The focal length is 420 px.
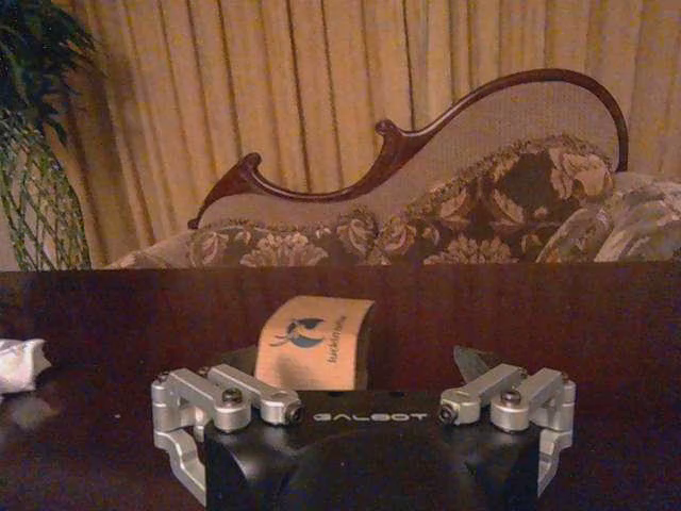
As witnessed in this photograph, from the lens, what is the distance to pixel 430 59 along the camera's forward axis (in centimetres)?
190.2

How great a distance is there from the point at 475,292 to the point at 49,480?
0.330m

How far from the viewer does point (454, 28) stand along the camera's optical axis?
1.839 meters

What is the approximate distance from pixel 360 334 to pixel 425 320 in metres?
0.109

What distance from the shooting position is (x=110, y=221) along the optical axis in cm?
260.1

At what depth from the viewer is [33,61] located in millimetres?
1698

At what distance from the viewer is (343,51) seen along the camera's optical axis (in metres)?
1.990

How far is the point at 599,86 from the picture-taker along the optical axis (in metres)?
1.370

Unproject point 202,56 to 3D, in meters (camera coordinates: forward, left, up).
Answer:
(2.146, 0.691, 1.047)

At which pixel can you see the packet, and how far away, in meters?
[316,343], 0.234 meters

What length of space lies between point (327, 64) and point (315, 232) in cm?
100.4

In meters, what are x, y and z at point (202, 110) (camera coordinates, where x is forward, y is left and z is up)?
(2.243, 0.721, 0.803)

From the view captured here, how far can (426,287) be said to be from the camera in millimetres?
397

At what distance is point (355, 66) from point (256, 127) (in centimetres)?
60.1

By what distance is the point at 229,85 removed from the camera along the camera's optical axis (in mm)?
2167

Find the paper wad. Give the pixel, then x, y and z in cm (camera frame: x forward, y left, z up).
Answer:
[19,365], at (29.1, 22.3, -7.6)

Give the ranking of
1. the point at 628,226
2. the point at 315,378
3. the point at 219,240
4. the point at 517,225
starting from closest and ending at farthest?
1. the point at 315,378
2. the point at 628,226
3. the point at 517,225
4. the point at 219,240

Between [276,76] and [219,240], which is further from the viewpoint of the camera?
[276,76]

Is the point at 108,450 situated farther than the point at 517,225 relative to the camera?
No
